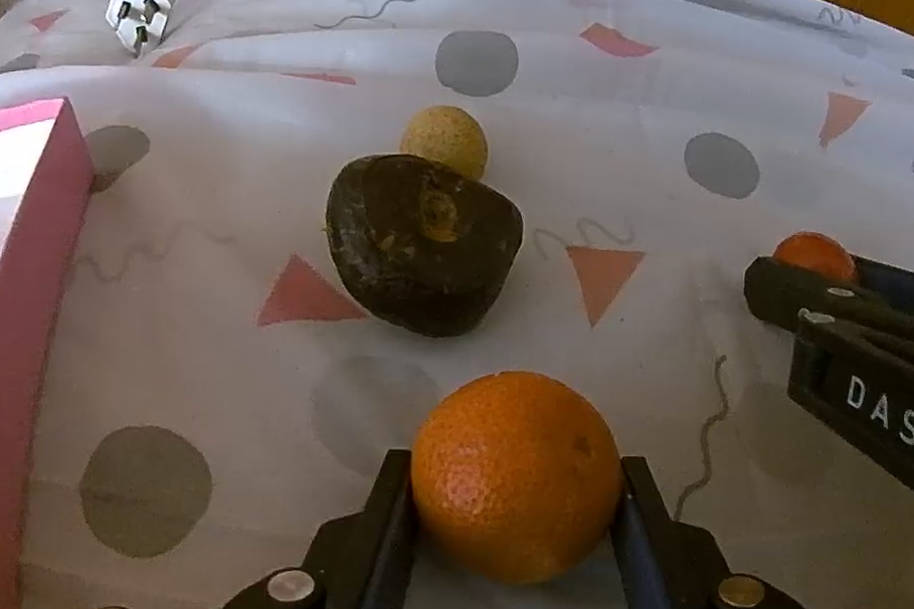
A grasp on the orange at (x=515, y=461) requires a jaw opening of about 3.7 cm.
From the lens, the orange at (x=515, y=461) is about 9.7 cm away.
